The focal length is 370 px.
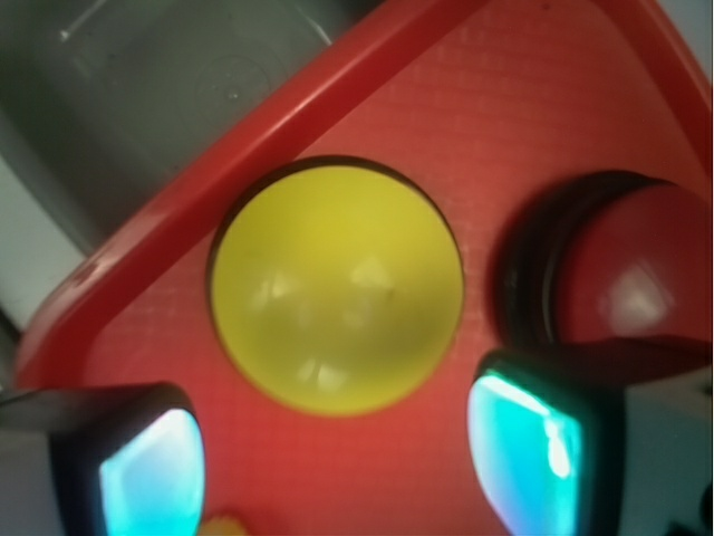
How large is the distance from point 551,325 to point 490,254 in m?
0.036

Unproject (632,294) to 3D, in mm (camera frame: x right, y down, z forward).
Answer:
(84, 6, 100)

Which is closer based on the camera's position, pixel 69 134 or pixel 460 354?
pixel 460 354

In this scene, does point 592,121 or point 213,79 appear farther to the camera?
point 213,79

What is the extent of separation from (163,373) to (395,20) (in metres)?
0.145

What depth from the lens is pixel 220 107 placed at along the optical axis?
0.190 meters

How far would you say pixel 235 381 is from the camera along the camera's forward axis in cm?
13.6

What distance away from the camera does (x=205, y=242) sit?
13.2 centimetres

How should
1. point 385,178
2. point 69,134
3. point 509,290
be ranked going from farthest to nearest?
point 69,134 → point 509,290 → point 385,178

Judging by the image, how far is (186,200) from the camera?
0.115m

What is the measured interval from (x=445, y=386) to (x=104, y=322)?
12.9 cm

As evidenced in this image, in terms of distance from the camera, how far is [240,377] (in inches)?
5.36

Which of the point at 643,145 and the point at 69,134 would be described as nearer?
the point at 643,145

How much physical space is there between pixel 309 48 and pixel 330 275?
0.485ft

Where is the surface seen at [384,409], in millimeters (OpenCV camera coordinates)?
(17, 52, 139)

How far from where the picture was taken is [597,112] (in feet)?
0.437

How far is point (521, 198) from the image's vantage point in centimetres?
13.5

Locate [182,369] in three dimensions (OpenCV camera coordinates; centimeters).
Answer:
(-5.8, 3.6, 13.5)

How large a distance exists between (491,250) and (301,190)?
0.077 m

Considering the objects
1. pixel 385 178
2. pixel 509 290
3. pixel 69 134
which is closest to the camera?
pixel 385 178

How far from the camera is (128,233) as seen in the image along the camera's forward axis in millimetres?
115

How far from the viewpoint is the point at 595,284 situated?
0.101m

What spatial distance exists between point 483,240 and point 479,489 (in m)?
0.100
